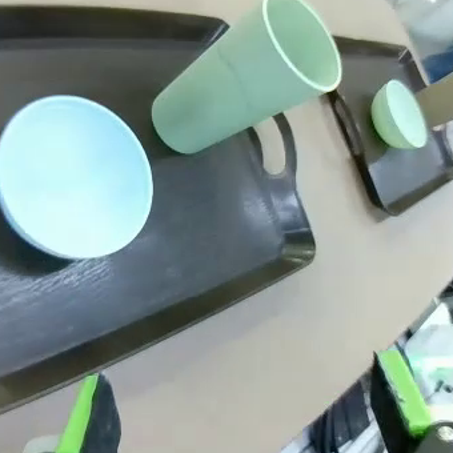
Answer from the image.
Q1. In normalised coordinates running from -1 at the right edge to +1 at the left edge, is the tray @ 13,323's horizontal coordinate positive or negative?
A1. positive

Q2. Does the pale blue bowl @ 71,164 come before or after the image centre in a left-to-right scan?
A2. before

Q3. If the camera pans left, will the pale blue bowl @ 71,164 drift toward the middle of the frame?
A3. yes

